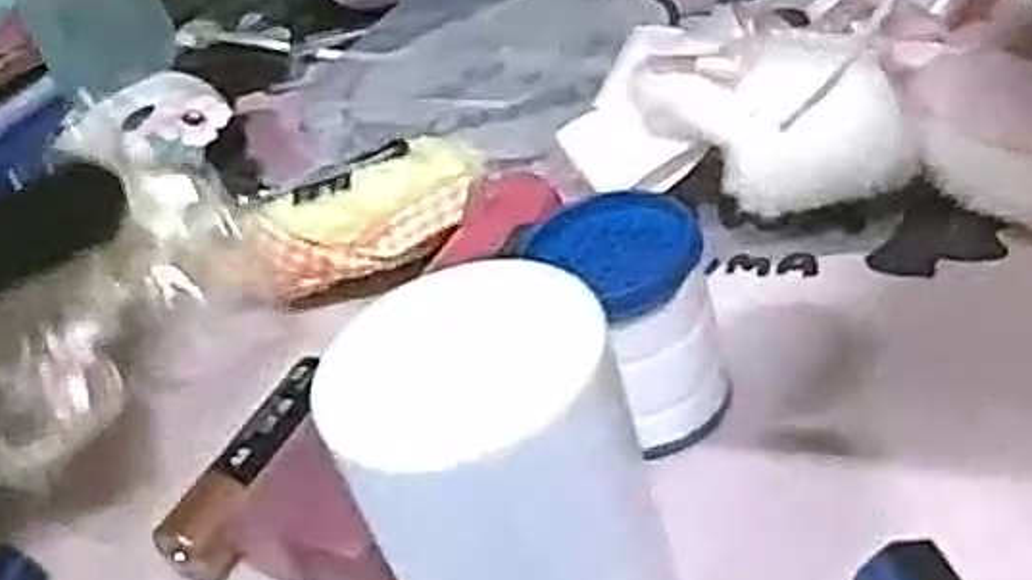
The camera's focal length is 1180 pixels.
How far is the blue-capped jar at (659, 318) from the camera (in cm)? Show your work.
Actual size ≈ 4.3 cm
Edges: (586, 198), (720, 416)
Size in the image = √((720 - 586)² + (416 - 198)²) = 256 px
Depth = focal length · actual size / size in the image = 1180 · 4.3 / 256 = 19.8 cm
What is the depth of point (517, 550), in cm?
14.2
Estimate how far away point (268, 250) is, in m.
0.253
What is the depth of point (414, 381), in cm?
14.8
